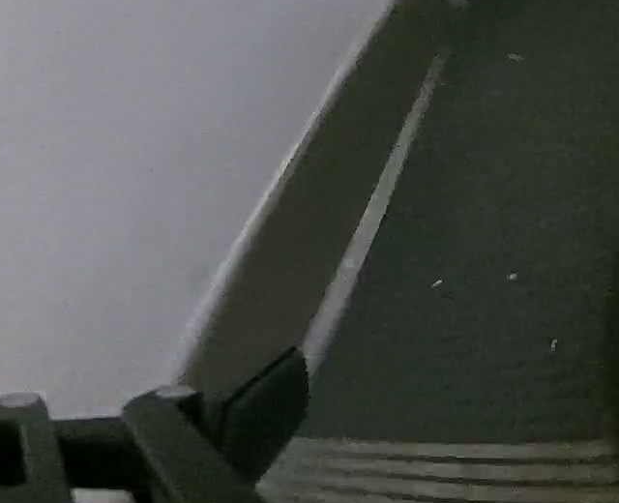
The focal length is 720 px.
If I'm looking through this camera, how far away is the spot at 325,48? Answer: Seen from the camera, the spot at 325,48 lies at a depth of 55.0 cm.
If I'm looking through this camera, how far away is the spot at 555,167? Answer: Seen from the camera, the spot at 555,167 lies at a depth of 36.1 cm.
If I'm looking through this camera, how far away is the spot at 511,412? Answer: Seen from the camera, the spot at 511,412 lies at a depth of 27.6 cm.
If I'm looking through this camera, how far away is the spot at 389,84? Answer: Seen from the camera, the spot at 389,84 lies at a depth of 56.8 cm.
